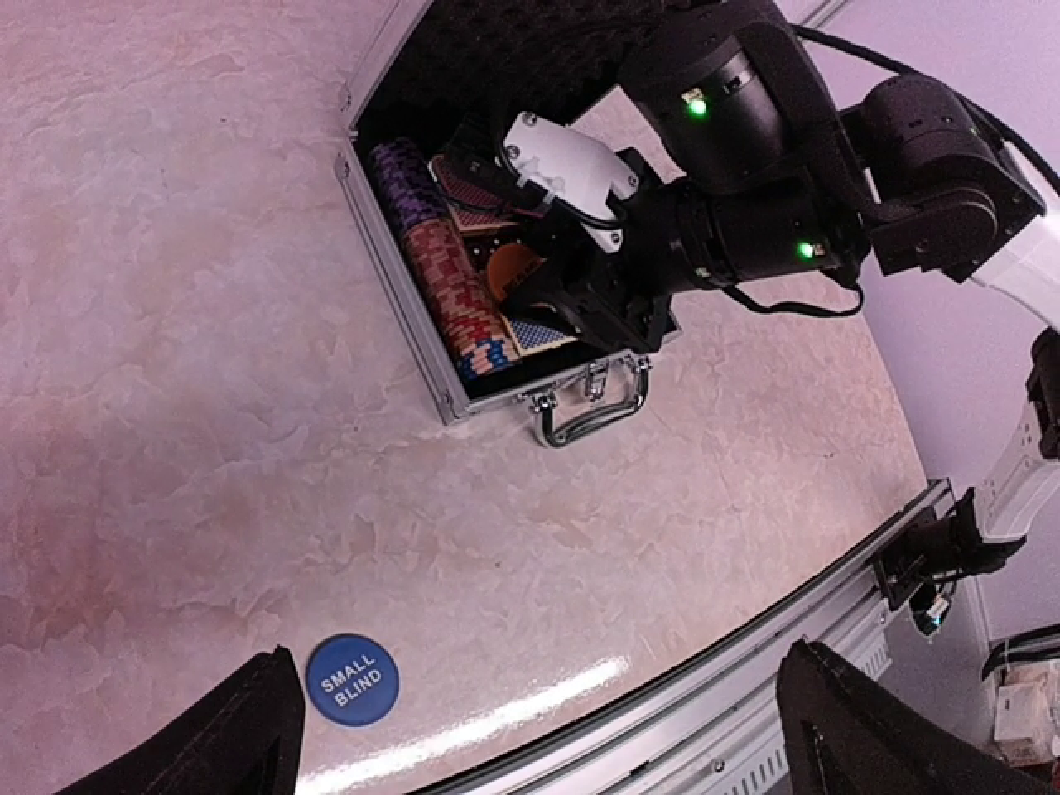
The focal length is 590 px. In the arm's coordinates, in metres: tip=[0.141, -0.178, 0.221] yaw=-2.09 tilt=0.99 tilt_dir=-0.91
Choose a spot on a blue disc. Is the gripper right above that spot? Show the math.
Blue disc: at (351, 674)
Going straight down, the gripper lands at: (322, 656)
Gap right in the image ≈ 0.016 m
Gap up in the image ≈ -0.008 m
Image right, in the arm's axes = (cos(yaw), sin(yaw)) = (cos(-2.09), sin(-2.09)) = (-0.496, -0.868)
Image up, in the arm's axes = (-sin(yaw), cos(yaw)) = (0.868, -0.496)
Move = gap right * image right + gap up * image up = 0.016 * (-0.496, -0.868) + (-0.008) * (0.868, -0.496) = (-0.015, -0.010) m
Target = tip + move = (0.141, -0.178) + (-0.015, -0.010) = (0.126, -0.188) m
Length of the move = sqrt((-0.015)^2 + (-0.010)^2) = 0.018 m
Lined up (within 0.02 m)? 0.018 < 0.02, so yes
